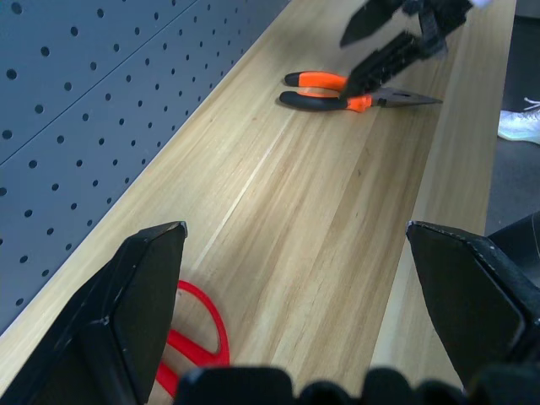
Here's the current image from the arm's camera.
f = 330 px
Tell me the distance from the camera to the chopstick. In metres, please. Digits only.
Can't see any chopstick
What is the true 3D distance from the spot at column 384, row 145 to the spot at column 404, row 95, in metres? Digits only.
0.070
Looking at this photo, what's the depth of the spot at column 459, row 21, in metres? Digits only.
0.237
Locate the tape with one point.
Can't see any tape
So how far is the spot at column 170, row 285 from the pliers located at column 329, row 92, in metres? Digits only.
0.319
